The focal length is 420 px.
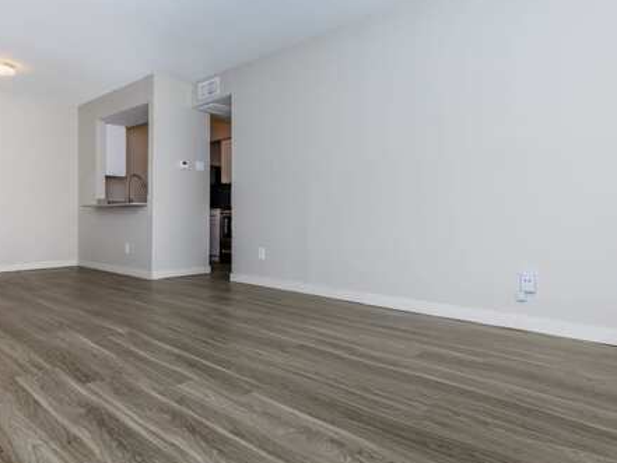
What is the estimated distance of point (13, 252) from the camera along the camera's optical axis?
17.7 ft

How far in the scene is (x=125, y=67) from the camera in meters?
4.39

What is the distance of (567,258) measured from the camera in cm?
235

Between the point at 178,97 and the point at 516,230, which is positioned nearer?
the point at 516,230

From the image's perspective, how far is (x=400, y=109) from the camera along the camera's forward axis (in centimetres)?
305

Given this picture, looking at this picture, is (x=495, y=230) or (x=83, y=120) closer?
(x=495, y=230)

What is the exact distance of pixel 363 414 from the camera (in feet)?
4.73

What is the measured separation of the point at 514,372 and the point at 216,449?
4.27 ft

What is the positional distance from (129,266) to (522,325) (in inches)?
167

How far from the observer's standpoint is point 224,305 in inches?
127

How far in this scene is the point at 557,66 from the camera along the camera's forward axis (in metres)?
2.35

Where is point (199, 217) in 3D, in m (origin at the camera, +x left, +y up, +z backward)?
(1.30, 0.17, -5.03)

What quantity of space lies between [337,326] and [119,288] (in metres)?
2.40

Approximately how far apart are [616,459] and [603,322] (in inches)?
50.9

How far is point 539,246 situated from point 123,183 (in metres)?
5.48

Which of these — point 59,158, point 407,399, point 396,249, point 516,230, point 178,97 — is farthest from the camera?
point 59,158

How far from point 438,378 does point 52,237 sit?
567 centimetres

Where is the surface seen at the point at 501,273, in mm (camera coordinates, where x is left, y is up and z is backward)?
(-1195, -256, -2598)

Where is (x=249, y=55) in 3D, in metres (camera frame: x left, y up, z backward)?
(0.57, 1.71, -3.99)

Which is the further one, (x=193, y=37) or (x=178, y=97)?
(x=178, y=97)

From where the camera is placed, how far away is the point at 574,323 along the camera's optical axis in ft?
7.66

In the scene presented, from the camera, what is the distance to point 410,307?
3.03 m

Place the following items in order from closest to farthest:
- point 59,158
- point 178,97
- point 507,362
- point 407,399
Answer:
1. point 407,399
2. point 507,362
3. point 178,97
4. point 59,158
